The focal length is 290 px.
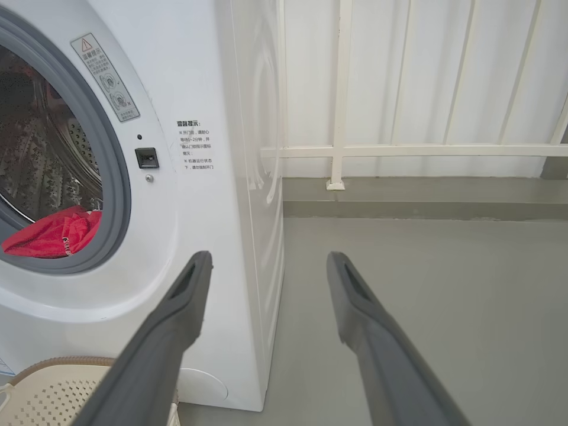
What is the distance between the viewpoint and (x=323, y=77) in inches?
46.73

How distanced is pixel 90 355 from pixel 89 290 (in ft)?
0.46

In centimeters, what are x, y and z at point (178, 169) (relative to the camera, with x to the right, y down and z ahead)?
(-10.7, -4.4, 28.8)

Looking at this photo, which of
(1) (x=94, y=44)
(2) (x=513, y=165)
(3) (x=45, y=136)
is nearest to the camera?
(1) (x=94, y=44)

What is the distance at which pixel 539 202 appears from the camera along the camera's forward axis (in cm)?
110.2

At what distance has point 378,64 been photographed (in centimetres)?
117.9

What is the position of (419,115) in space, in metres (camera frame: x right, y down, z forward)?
(0.536, -0.391, 1.237)

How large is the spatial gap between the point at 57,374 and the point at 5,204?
0.31 metres

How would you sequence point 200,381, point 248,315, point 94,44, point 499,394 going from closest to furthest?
point 94,44 → point 248,315 → point 200,381 → point 499,394

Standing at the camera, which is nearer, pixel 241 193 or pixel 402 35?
pixel 241 193

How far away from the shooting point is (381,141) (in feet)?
4.22

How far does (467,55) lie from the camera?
108.2 centimetres

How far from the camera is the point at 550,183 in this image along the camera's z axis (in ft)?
4.13

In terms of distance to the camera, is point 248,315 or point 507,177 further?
point 507,177

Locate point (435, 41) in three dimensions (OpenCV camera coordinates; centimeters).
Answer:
(54.4, -62.2, 113.0)

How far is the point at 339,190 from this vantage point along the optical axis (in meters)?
1.25

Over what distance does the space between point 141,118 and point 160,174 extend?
2.32 inches

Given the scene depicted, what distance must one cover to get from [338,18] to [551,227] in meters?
1.06

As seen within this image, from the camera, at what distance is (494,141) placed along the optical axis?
1.24 metres

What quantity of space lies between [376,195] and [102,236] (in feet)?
3.41

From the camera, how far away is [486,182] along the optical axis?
1.28 m

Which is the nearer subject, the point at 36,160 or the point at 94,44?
the point at 94,44

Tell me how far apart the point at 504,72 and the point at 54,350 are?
158.9 centimetres
